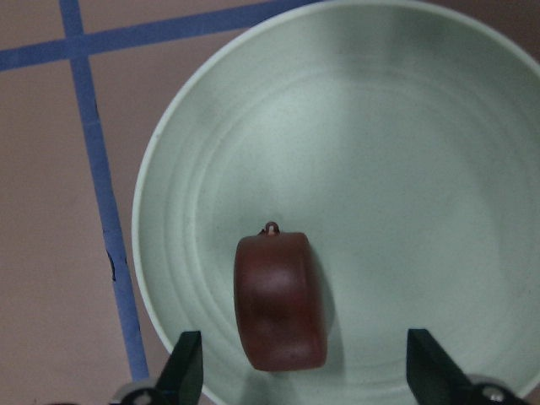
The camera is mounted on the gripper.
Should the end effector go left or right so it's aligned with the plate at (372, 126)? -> Right
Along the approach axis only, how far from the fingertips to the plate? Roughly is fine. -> 30 millimeters
